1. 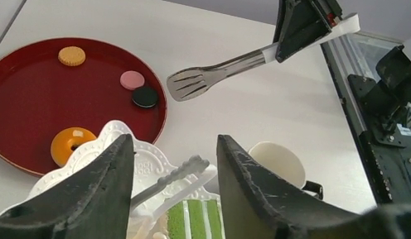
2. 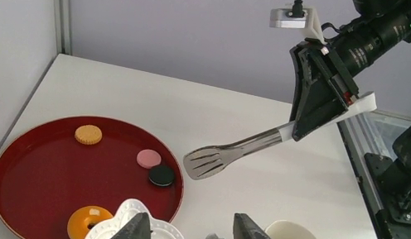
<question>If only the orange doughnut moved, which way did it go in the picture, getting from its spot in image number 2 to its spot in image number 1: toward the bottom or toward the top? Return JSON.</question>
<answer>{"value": "toward the top"}</answer>
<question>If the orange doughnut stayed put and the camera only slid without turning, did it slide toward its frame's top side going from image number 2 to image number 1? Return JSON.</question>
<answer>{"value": "no"}</answer>
